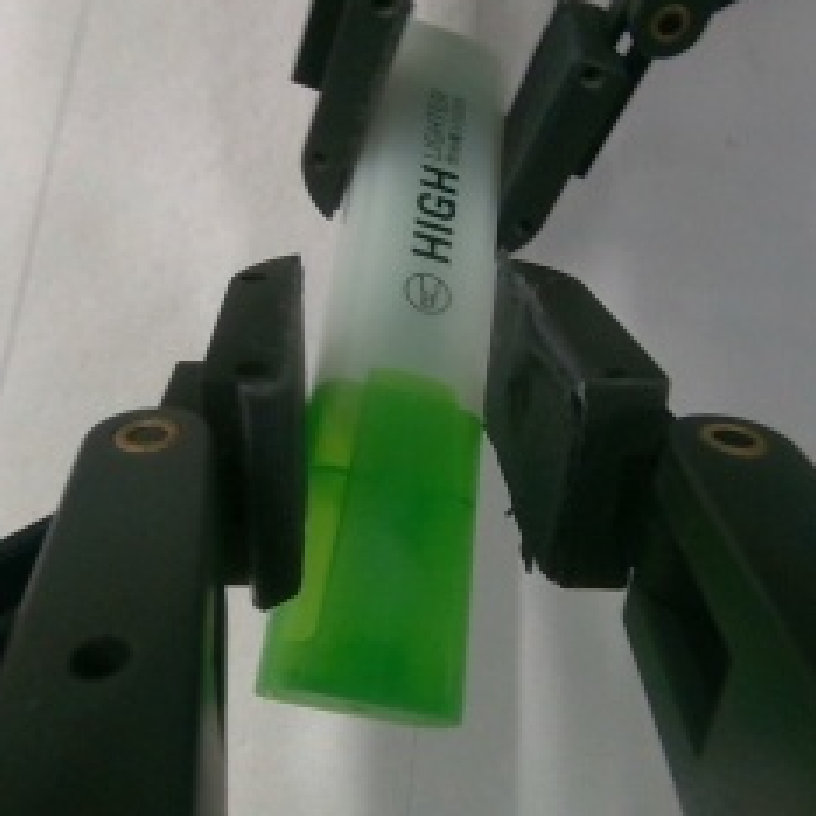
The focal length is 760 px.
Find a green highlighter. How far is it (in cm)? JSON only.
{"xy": [365, 646], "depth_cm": 8.8}
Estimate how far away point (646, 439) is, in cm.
8.0
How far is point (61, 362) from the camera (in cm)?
15.9
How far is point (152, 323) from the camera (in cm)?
16.0
